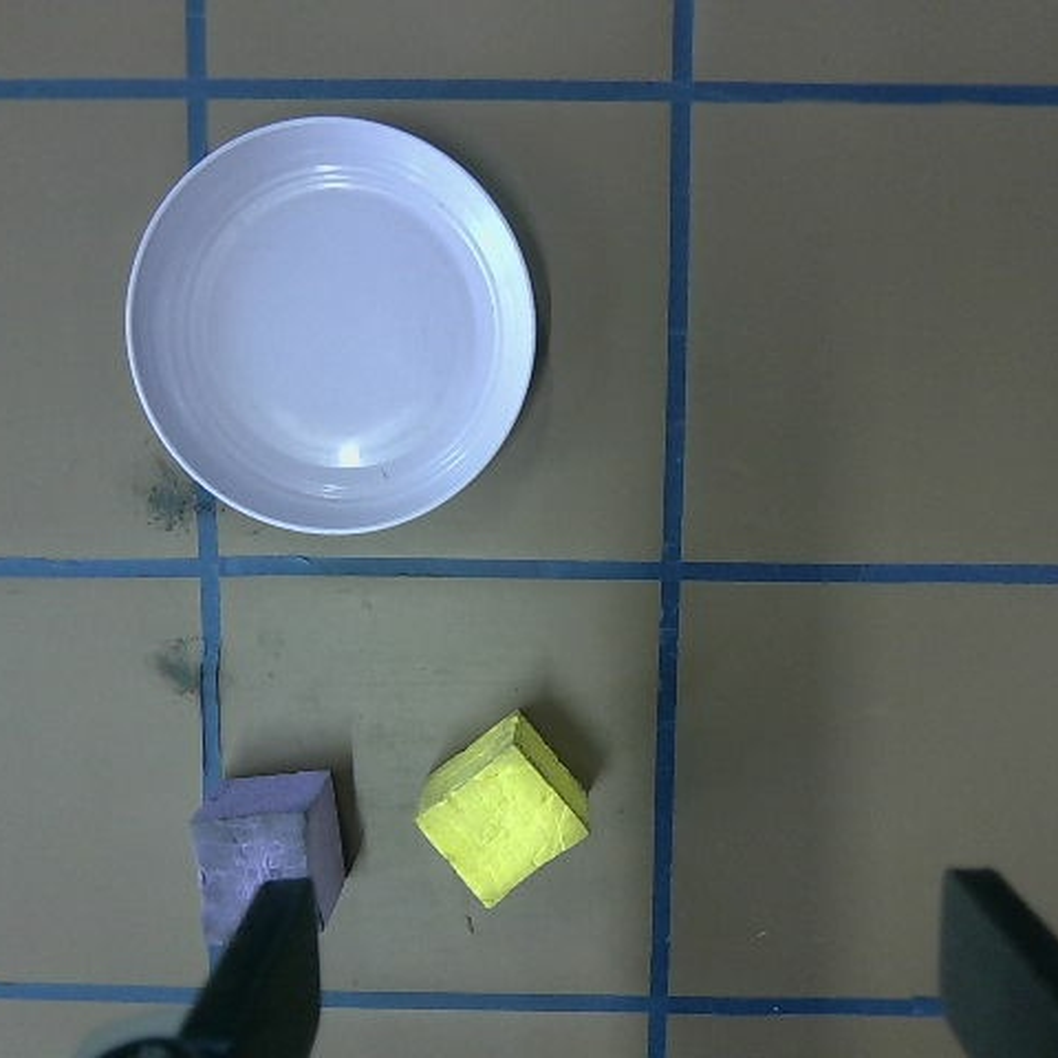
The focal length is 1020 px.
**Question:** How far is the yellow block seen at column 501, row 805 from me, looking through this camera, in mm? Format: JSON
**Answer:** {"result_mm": 484}

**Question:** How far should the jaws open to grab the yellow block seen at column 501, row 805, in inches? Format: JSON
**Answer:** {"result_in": 2.9}

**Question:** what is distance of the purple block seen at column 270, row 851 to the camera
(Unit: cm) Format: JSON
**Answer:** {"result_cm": 48.9}

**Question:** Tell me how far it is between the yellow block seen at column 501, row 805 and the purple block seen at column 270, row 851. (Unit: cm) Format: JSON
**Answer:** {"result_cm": 11.4}

